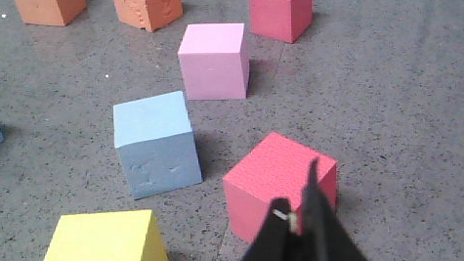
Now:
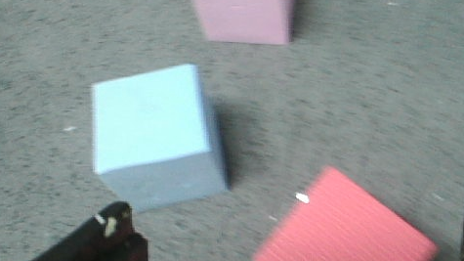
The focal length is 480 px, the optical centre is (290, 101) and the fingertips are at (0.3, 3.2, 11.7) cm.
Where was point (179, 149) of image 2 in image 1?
[173, 132]
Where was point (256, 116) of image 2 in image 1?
[223, 139]
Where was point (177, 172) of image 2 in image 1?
[169, 152]
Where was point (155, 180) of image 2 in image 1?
[153, 160]
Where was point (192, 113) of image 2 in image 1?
[181, 113]
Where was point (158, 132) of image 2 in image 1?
[158, 124]
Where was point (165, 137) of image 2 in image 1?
[163, 126]
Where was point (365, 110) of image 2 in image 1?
[300, 131]
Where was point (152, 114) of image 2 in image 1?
[154, 116]
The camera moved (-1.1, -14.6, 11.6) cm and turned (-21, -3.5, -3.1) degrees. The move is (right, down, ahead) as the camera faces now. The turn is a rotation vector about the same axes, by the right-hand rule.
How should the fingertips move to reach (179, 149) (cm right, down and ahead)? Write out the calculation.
Match in image 1: (173, 132)
Lens distortion: small
Without the rotation = (173, 132) rotated by (21, 3.5, 3.1) degrees = (203, -54)
Disparity in y = -54 - 149 = -203 px
Pixels from centre = -54 - 101 = -155 px
Depth = (focal length * move down - pixels from centre * move ahead) / disparity = (480 * (-14.6) - (-155) * 11.6) / (-203) = (-7008 - (-1798)) / (-203) = -5210 / (-203) = 25.7 cm
Right of the camera = (x - centre x) * depth / focal length = (179 - 290) * 25.7 / 480 = -5.9 cm
Down from the camera = (y - centre y) * depth / focal length = (149 - 101) * 25.7 / 480 = 2.6 cm
Offset = (right, down, depth) - fingertips = (-5.9, 2.6, 25.7) - (0.3, 3.2, 11.7) = (-6.2, -0.6, 14.0) cm
Between the fingers? no
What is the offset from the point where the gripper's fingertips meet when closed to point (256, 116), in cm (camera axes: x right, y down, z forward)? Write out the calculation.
Match in image 1: (223, 139)
Lens distortion: small
Without the rotation = (223, 139) rotated by (21, 3.5, 3.1) degrees = (254, -44)
Disparity in y = -44 - 116 = -160 px
Pixels from centre = -44 - 101 = -145 px
Depth = (focal length * move down - pixels from centre * move ahead) / disparity = (480 * (-14.6) - (-145) * 11.6) / (-160) = (-7008 - (-1682)) / (-160) = -5326 / (-160) = 33.3 cm
Right of the camera = (x - centre x) * depth / focal length = (256 - 290) * 33.3 / 480 = -2.4 cm
Down from the camera = (y - centre y) * depth / focal length = (116 - 101) * 33.3 / 480 = 1.0 cm
Offset = (right, down, depth) - fingertips = (-2.4, 1.0, 33.3) - (0.3, 3.2, 11.7) = (-2.7, -2.2, 21.6) cm
Between the fingers? no
